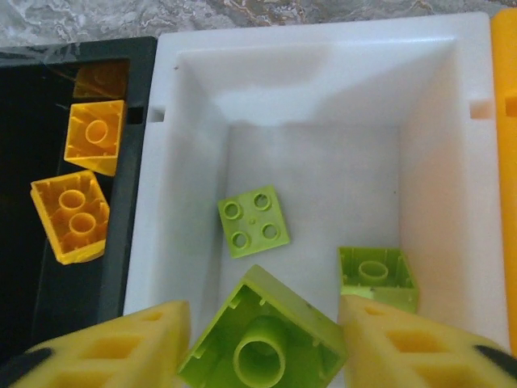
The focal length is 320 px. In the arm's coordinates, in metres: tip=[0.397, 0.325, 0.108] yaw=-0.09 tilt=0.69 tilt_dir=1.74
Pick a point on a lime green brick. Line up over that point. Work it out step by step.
Lime green brick: at (252, 218)
Going straight down, the gripper lands at: (263, 313)
Gap right in the image ≈ -0.017 m
Gap up in the image ≈ 0.038 m
Image right, in the arm's axes = (cos(yaw), sin(yaw)) = (cos(-0.09), sin(-0.09)) = (0.996, -0.090)
Image up, in the arm's axes = (-sin(yaw), cos(yaw)) = (0.090, 0.996)
Move = gap right × image right + gap up × image up = -0.017 × (0.996, -0.090) + 0.038 × (0.090, 0.996) = (-0.014, 0.039) m
Target = tip + move = (0.397, 0.325) + (-0.014, 0.039) = (0.383, 0.364) m
Length of the move = √((-0.014)² + 0.039²) = 0.041 m
Lined up before the move (within 0.02 m)? 0.041 ≥ 0.02, so no
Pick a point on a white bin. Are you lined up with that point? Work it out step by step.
White bin: at (365, 117)
Going straight down, the gripper lands at: (263, 313)
Gap right in the image ≈ 0.044 m
Gap up in the image ≈ 0.089 m
Image right, in the arm's axes = (cos(yaw), sin(yaw)) = (cos(-0.09), sin(-0.09)) = (0.996, -0.090)
Image up, in the arm's axes = (-sin(yaw), cos(yaw)) = (0.090, 0.996)
Move = gap right × image right + gap up × image up = 0.044 × (0.996, -0.090) + 0.089 × (0.090, 0.996) = (0.052, 0.085) m
Target = tip + move = (0.397, 0.325) + (0.052, 0.085) = (0.449, 0.410) m
Length of the move = √(0.052² + 0.085²) = 0.100 m
Lined up (within 0.02 m)? 0.100 ≥ 0.02, so no
